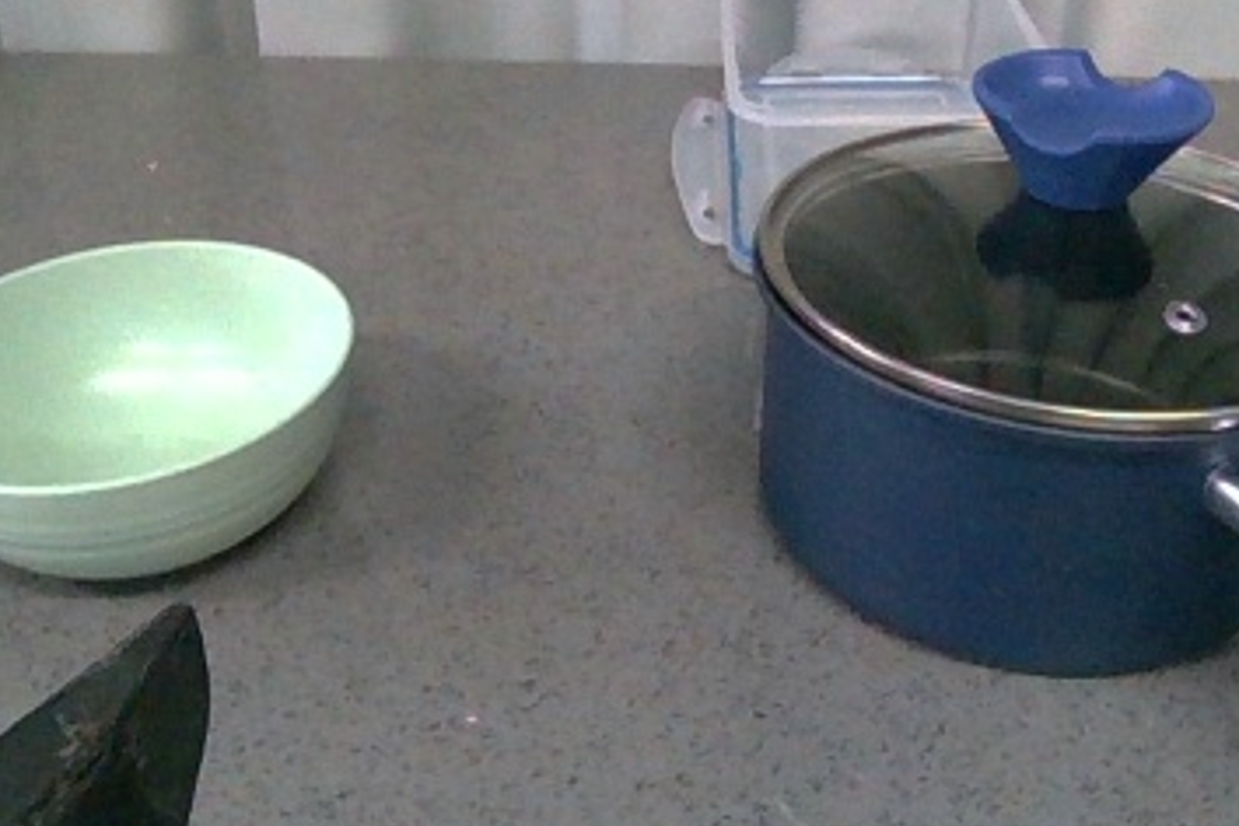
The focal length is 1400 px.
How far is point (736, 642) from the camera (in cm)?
38.5
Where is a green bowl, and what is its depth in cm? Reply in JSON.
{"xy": [113, 411], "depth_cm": 45.7}
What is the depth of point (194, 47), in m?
0.805
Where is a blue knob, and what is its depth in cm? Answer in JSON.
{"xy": [1083, 138], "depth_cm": 35.4}
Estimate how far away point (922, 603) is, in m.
0.372
